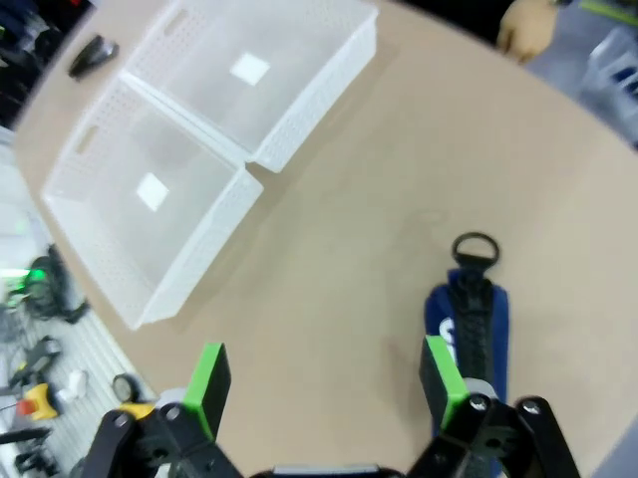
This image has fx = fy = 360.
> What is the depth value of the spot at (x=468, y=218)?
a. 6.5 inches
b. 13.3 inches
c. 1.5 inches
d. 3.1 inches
b
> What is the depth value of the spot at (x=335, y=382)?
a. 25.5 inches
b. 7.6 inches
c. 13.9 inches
c
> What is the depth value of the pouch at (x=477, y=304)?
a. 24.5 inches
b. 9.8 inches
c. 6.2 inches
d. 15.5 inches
b
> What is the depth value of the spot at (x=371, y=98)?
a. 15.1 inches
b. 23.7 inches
a
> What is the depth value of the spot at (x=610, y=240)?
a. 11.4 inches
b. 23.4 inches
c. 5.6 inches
a
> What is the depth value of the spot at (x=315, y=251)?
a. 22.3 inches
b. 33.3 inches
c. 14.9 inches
c
